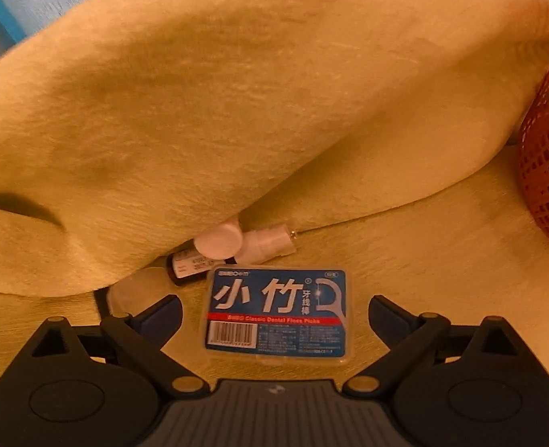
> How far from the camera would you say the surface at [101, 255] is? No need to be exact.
Estimated at 15 cm.
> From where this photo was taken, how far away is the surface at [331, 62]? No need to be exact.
It's 9 cm away.
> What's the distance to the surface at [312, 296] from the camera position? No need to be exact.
Looks like 14 cm.
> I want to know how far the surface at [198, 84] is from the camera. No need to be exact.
Looks like 9 cm.
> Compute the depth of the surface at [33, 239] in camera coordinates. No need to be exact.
I'd say 12 cm.
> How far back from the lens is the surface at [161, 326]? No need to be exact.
Estimated at 11 cm.
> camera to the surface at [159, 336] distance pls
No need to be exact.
10 cm from the camera.
